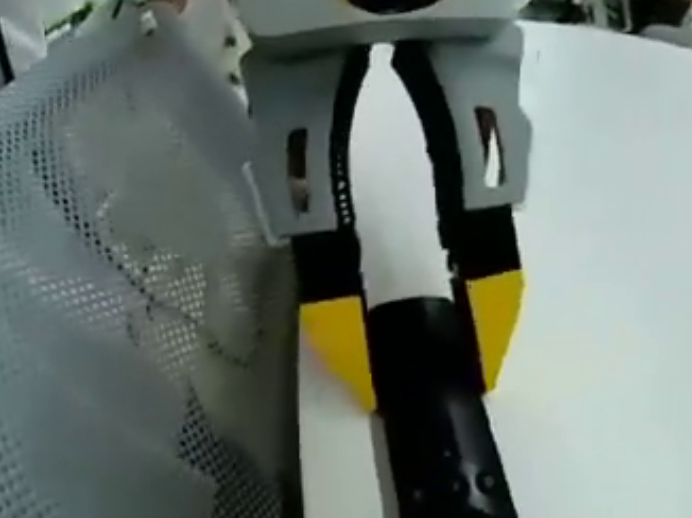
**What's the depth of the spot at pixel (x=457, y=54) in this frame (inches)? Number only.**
5.3

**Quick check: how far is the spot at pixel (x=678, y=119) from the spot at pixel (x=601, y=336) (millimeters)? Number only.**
321

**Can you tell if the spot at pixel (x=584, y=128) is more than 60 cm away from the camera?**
no

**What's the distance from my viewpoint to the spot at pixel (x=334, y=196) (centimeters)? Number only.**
14.6

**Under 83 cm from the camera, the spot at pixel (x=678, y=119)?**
yes

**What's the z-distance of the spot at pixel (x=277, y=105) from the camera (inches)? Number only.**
5.5

